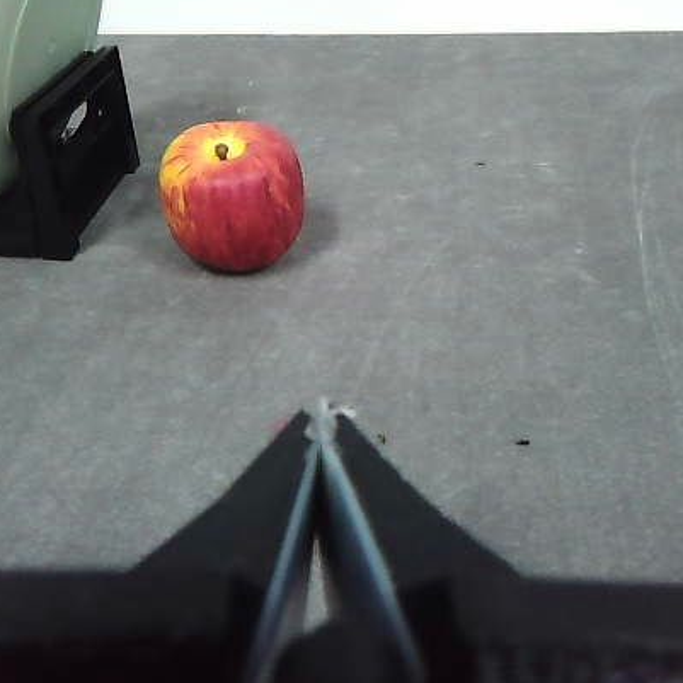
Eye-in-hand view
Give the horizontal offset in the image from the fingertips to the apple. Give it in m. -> 0.044 m to the left
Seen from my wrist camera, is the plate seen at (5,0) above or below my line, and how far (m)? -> 0.064 m up
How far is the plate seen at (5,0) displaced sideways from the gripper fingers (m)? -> 0.137 m to the left
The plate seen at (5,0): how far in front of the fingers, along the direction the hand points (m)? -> 0.235 m
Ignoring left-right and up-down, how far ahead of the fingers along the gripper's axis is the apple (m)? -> 0.228 m
